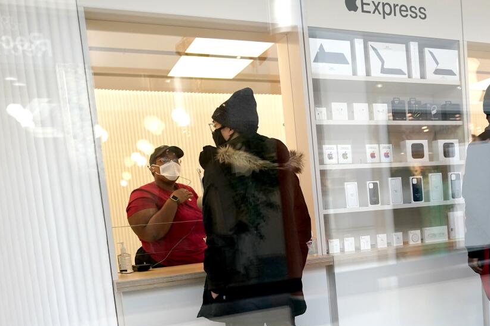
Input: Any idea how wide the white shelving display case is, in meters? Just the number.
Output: 1.20
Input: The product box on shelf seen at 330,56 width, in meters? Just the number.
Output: 0.27
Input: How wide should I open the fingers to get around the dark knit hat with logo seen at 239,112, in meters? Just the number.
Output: 0.22
